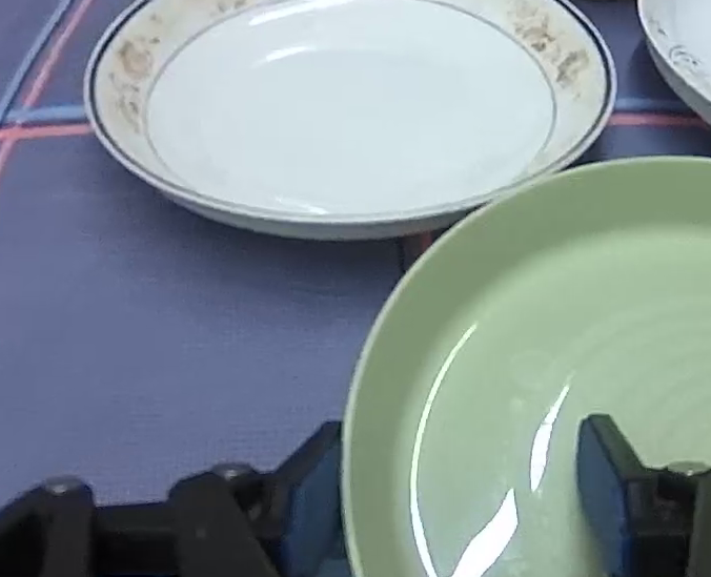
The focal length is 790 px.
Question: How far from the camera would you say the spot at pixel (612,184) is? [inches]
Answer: ~7.4 in

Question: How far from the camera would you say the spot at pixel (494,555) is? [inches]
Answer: ~6.0 in

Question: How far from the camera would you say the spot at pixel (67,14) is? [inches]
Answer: ~12.7 in

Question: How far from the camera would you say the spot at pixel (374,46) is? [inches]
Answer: ~11.4 in

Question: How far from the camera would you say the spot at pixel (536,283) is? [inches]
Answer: ~7.2 in

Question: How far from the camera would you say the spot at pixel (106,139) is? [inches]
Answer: ~8.4 in

